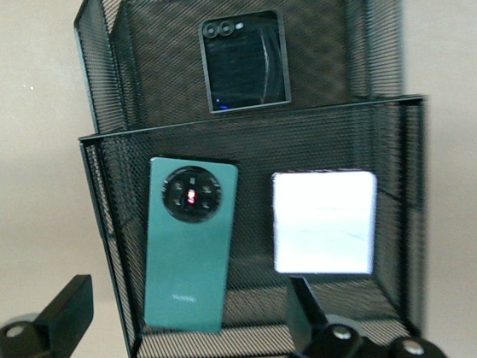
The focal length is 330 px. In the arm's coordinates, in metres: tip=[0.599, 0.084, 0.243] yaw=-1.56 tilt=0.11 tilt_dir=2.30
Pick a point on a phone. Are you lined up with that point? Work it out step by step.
Phone: at (323, 209)
Spot straight below the gripper: (210, 215)
Error right in the image: about 0.088 m
Error up in the image: about 0.006 m
Image right, in the arm's axes = (cos(yaw), sin(yaw)) = (cos(-1.56), sin(-1.56)) = (0.011, -1.000)
Image up, in the arm's axes = (-sin(yaw), cos(yaw)) = (1.000, 0.011)
Move = error right * image right + error up * image up = 0.088 * (0.011, -1.000) + 0.006 * (1.000, 0.011) = (0.007, -0.088) m
Target = tip + move = (0.599, 0.084) + (0.007, -0.088) = (0.606, -0.004) m
Distance to move = sqrt(0.007^2 + (-0.088)^2) = 0.088 m
Lined up (within 0.02 m)? 0.088 >= 0.02, so no
